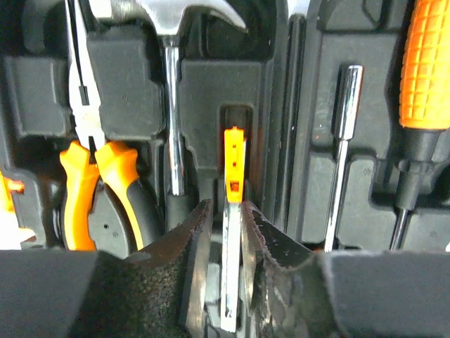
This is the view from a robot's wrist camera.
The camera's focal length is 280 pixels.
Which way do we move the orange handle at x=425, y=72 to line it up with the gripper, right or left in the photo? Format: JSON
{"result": "left"}
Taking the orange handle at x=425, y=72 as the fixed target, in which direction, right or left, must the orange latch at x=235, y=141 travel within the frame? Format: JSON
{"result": "right"}
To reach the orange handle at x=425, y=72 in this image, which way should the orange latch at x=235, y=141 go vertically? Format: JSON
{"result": "up"}
